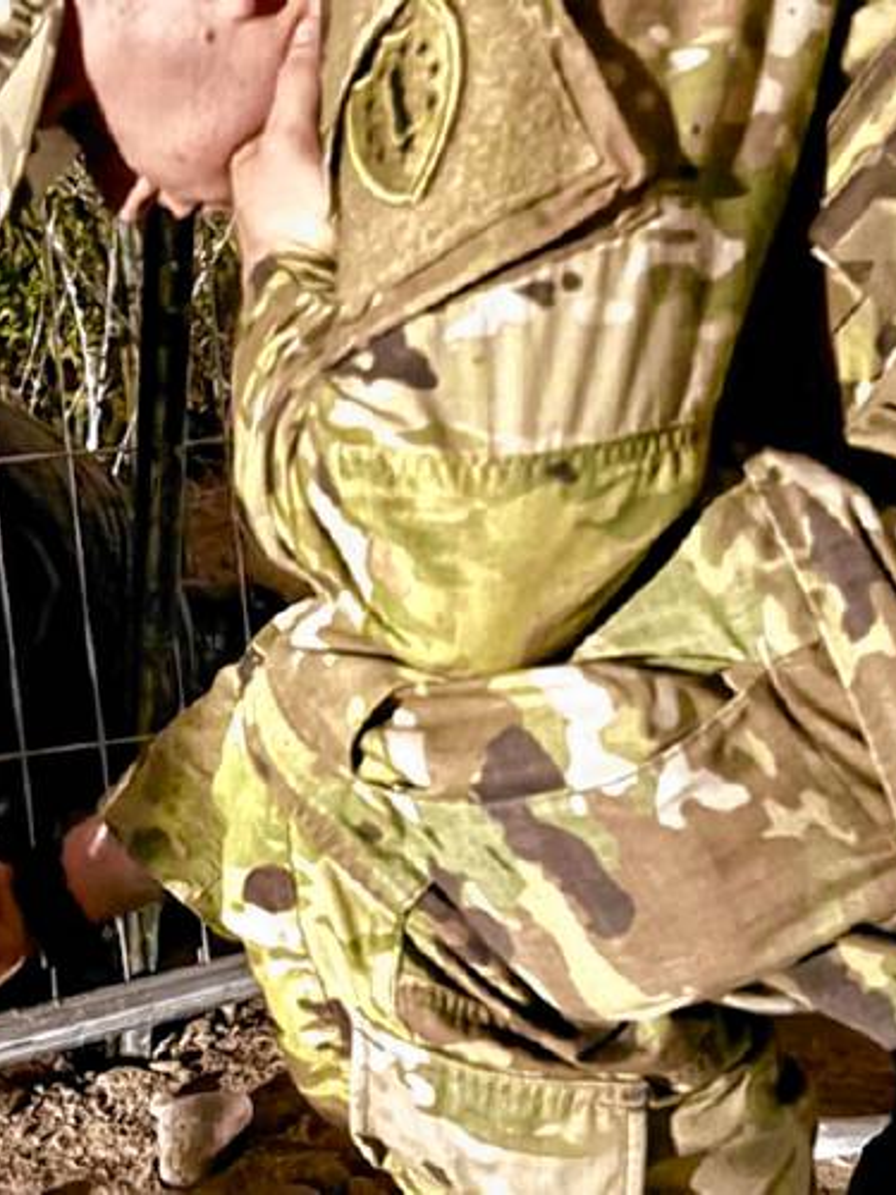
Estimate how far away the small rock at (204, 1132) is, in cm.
189.1
